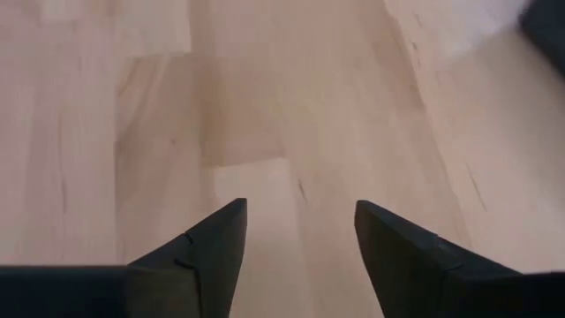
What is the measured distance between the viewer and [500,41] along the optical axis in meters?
0.201

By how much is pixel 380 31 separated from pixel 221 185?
5.89 inches

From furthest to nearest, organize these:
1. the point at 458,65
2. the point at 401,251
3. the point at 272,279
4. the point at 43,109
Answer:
1. the point at 458,65
2. the point at 43,109
3. the point at 272,279
4. the point at 401,251

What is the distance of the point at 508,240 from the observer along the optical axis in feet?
0.507

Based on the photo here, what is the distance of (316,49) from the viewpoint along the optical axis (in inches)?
7.38

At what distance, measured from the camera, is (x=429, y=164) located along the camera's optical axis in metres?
0.166

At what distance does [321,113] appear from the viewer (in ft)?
0.565

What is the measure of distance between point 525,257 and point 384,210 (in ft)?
0.395

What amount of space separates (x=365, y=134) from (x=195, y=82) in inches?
4.20

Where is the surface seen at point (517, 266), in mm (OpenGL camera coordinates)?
(126, -56, -151)

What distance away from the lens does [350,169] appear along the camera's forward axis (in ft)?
0.532

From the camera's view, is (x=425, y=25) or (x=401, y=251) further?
(x=425, y=25)

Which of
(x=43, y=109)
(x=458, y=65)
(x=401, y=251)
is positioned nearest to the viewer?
(x=401, y=251)

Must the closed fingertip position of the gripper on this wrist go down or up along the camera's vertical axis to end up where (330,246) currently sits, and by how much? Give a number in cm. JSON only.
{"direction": "down", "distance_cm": 2.6}

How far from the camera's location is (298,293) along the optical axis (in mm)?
139

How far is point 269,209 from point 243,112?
5.9 centimetres

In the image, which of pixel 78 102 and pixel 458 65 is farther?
pixel 458 65

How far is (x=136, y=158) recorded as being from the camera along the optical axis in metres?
0.156

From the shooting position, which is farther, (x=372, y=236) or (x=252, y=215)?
(x=252, y=215)

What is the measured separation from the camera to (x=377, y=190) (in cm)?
15.9

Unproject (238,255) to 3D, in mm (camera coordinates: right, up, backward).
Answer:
(-13, -31, -92)

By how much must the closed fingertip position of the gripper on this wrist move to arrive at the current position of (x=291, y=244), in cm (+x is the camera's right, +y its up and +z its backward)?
(-0.4, -2.4, -3.8)

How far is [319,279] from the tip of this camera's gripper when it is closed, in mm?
53

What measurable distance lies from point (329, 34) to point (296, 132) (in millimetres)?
78

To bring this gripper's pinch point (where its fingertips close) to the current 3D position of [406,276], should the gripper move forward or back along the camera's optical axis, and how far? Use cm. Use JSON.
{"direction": "back", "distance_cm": 3.9}

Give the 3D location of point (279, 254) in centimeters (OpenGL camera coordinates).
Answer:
(0.0, -4.8, -14.5)

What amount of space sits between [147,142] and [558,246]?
0.233 metres
